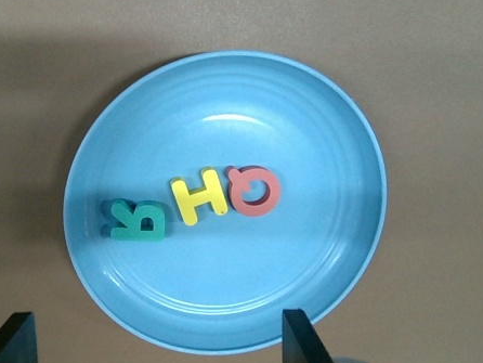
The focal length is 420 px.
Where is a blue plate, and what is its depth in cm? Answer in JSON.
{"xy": [330, 259], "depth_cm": 28.3}
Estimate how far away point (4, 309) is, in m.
0.282
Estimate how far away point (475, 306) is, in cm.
32.0
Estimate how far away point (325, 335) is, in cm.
31.4
